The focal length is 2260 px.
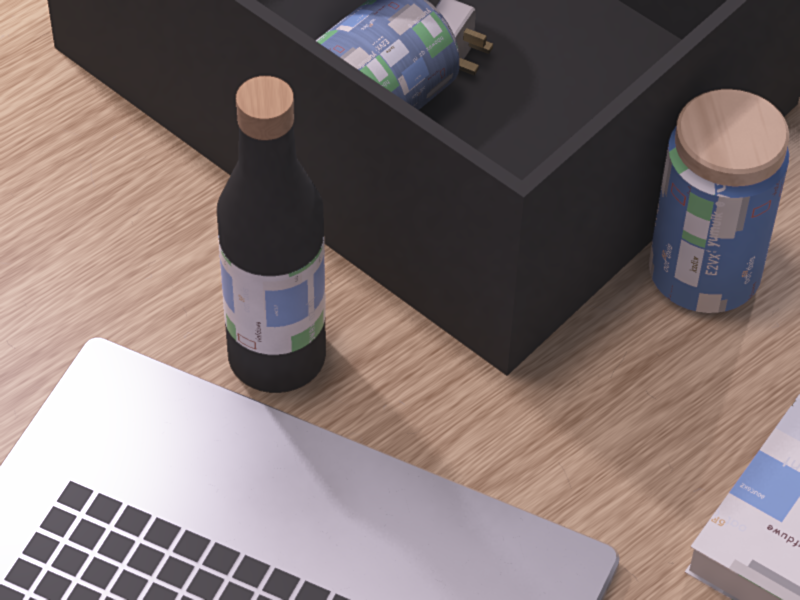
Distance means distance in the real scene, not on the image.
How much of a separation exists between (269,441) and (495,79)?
32.8cm

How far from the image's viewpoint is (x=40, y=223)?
1435 mm

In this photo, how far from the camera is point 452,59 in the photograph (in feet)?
4.779

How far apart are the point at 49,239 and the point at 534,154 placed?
0.317 m

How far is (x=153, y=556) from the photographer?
4.184ft

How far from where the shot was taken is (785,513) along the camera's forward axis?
1.280 m

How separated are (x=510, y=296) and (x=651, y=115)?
0.133 meters

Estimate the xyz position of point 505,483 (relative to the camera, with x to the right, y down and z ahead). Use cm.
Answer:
(6.2, 10.7, 132.4)

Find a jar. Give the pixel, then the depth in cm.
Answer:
[719,200], 130.8 cm

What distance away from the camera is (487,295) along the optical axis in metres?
1.326

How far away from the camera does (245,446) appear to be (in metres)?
1.322

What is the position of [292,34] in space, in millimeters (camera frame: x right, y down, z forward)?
(-62, -153, 1304)

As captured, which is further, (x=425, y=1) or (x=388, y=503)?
(x=425, y=1)

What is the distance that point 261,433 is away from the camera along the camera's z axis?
1.328 meters

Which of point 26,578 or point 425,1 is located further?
point 425,1

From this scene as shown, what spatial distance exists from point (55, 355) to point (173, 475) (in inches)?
4.80

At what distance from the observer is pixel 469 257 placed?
1314 millimetres
